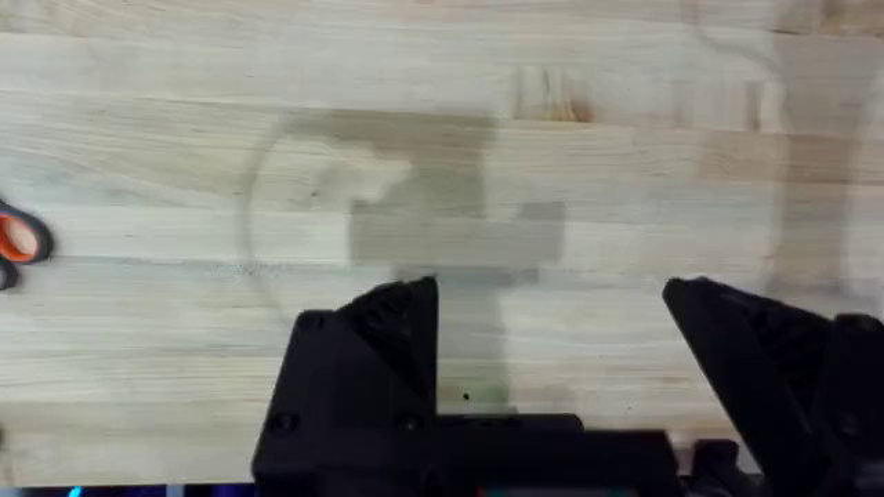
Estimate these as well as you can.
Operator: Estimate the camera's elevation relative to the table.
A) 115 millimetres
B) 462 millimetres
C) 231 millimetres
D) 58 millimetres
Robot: B)
